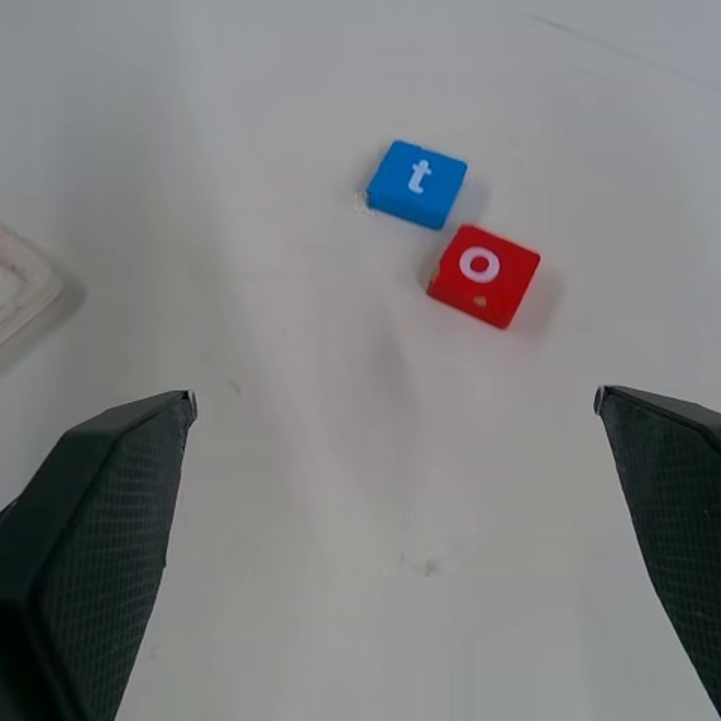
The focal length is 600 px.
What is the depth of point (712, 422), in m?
0.075
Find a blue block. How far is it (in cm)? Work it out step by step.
Location: (416, 184)
Endpoints: (378, 171), (455, 197)
Size in pixels = sqrt((455 - 378)**2 + (197 - 171)**2) = 81 px
Actual size ~ 3.0 cm
Depth = focal length * actual size / size in pixels = 600 * 3.0 / 81 = 22.2 cm
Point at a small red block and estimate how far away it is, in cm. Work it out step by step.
Location: (484, 277)
Endpoints: (444, 256), (524, 294)
Size in pixels = sqrt((524 - 444)**2 + (294 - 256)**2) = 89 px
Actual size ~ 3.0 cm
Depth = focal length * actual size / size in pixels = 600 * 3.0 / 89 = 20.2 cm
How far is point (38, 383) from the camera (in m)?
0.184
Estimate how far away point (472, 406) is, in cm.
19.1
